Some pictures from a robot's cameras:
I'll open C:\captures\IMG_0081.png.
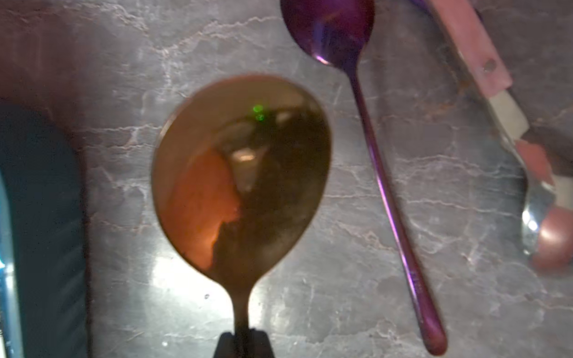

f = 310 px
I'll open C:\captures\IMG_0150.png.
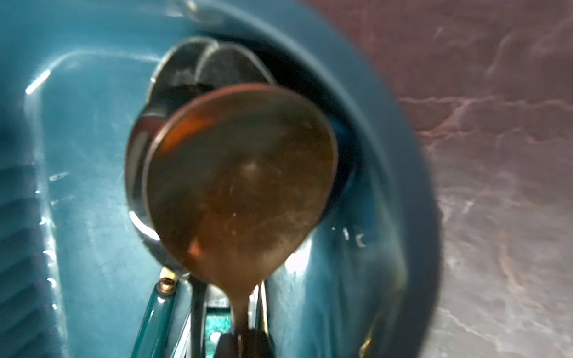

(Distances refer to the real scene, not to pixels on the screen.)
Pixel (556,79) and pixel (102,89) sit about 0.153 meters from each other.
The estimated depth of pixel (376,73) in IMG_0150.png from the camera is 0.103 meters.
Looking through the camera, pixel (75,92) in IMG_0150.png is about 0.118 meters away.
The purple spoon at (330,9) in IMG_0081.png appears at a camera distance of 0.143 meters.
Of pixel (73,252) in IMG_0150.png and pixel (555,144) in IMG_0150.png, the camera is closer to pixel (555,144) in IMG_0150.png.
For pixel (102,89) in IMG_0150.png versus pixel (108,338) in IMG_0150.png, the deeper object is pixel (108,338) in IMG_0150.png.
